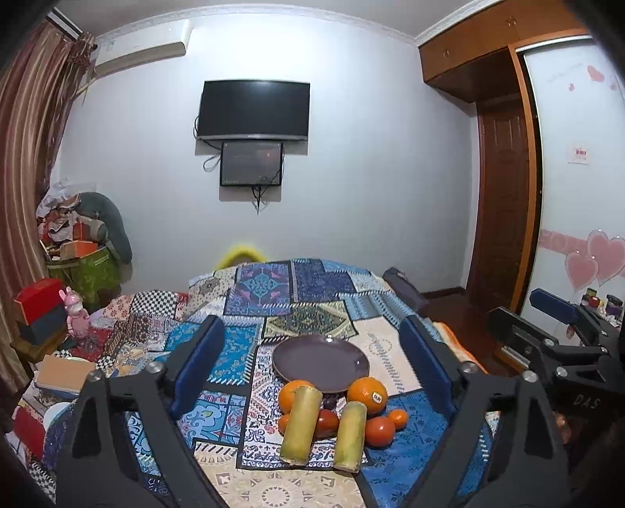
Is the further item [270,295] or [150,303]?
[150,303]

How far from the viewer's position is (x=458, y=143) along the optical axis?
71.48 inches

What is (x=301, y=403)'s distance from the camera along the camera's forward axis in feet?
0.880

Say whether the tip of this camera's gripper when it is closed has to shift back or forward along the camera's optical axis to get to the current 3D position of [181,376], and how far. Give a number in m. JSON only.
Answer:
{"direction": "back", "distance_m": 0.058}

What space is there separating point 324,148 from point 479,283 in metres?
1.904

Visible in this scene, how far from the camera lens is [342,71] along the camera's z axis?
1435 mm

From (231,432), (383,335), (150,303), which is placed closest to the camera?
(231,432)

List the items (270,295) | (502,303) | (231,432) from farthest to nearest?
(502,303) > (270,295) > (231,432)

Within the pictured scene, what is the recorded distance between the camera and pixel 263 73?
131.8 centimetres

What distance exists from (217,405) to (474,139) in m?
2.724

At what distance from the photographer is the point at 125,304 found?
835 mm

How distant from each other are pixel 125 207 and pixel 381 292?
1.696 meters

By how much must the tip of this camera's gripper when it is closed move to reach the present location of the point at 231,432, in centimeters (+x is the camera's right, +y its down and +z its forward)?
(-11.5, 22.0, 12.4)

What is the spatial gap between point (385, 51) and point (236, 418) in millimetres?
2404

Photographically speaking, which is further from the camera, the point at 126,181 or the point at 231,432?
the point at 126,181

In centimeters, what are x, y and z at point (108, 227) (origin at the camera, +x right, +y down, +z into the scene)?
(-136.2, -16.4, 115.5)

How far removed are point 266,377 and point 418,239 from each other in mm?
1860

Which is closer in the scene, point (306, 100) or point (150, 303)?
point (150, 303)

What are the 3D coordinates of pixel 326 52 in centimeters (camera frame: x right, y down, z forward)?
(9.8, -152.0, 136.5)

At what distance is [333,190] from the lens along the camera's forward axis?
1645 millimetres

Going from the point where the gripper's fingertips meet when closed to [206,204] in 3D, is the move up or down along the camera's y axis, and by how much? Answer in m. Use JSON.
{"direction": "up", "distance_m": 0.353}

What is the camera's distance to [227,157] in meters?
1.349

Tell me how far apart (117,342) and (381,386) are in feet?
2.827

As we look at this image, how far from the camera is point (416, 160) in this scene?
1.748 metres

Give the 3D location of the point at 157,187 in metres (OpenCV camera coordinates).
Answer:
(-1.055, -0.437, 1.337)

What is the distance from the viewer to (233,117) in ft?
4.252

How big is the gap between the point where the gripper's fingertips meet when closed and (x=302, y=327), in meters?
0.517
